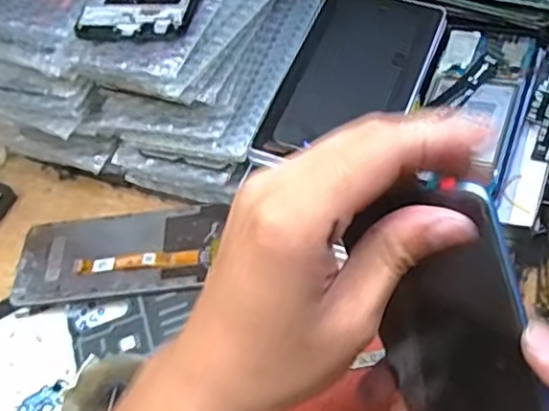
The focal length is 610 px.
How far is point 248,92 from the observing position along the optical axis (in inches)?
17.26

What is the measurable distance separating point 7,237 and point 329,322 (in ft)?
1.20

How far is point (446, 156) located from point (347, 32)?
29.7 centimetres

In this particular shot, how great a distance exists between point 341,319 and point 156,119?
25.4 centimetres

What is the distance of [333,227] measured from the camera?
204 mm

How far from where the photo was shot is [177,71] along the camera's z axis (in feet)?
1.24

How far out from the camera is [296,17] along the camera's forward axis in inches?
18.89

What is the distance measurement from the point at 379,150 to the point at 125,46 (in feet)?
0.76

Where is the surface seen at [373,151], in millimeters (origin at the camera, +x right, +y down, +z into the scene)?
(34, -17, 204)

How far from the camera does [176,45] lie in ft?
1.25

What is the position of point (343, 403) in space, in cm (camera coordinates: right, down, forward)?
(4.5, 12.8, 37.5)

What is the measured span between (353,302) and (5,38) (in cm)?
32.0

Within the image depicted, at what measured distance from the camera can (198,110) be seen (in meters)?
0.42

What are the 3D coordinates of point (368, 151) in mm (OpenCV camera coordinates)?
(33, -17, 204)

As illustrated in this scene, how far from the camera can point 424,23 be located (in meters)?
0.49

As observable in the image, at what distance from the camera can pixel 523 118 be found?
421 mm

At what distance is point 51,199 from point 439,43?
33.3 cm

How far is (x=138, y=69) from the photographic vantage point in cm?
37.7
